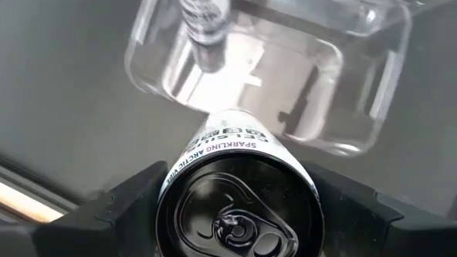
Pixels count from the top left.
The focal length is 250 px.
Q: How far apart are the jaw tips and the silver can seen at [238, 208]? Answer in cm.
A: 2.6
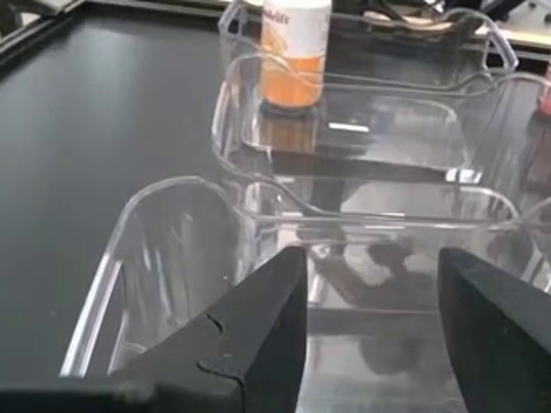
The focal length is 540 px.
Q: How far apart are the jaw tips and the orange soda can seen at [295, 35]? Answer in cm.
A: 43.0
